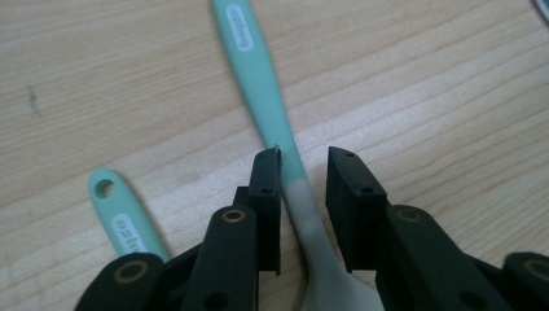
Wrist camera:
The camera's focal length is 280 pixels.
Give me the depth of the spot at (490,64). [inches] about 5.1 inches
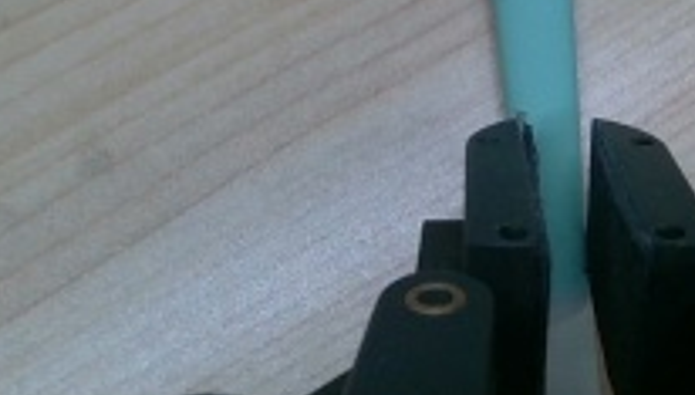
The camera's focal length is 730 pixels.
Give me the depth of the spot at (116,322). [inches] about 4.8 inches
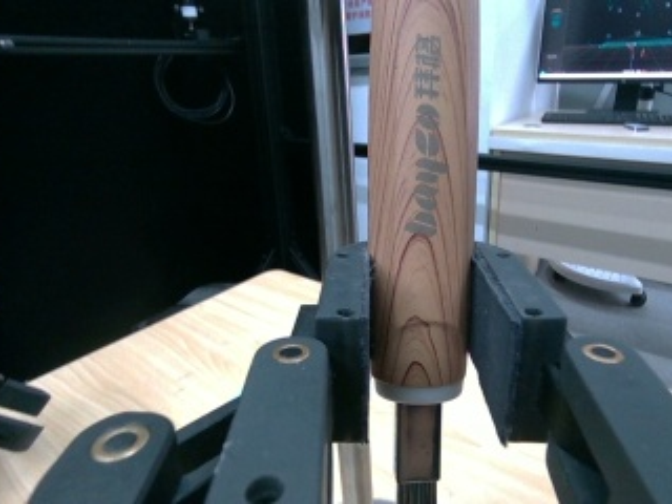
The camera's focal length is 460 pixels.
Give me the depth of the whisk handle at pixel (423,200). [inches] about 3.7 inches
